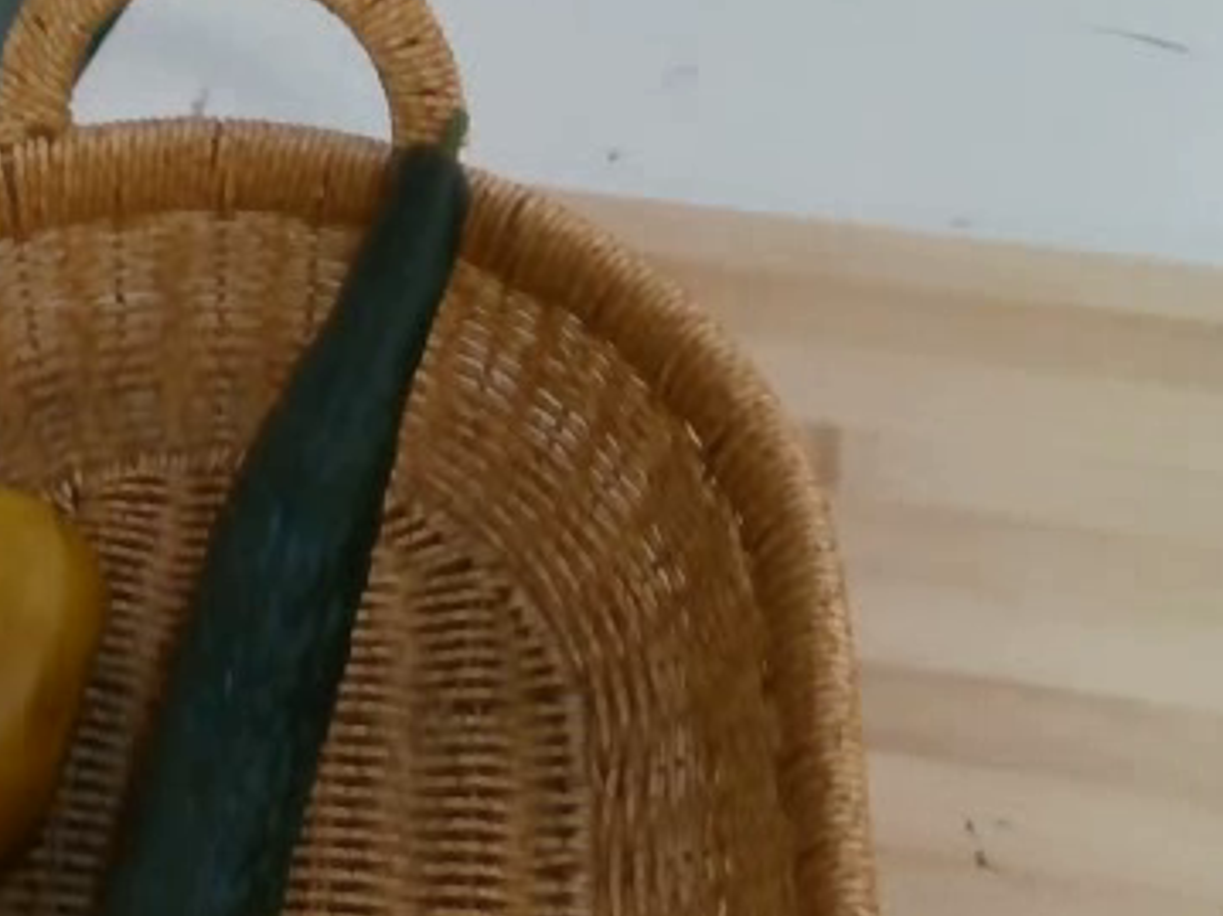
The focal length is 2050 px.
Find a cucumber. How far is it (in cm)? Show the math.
Pixel: (223, 771)
Opposite edges: (182, 631), (337, 682)
Span in the image = sqrt((337 - 182)^2 + (682 - 631)^2) = 163 px
Real span: about 3.3 cm
Depth = focal length * real span / span in the image = 2050 * 3.3 / 163 = 41.5 cm
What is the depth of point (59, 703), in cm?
42.2
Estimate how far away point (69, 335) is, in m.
0.50
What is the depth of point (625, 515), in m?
0.48
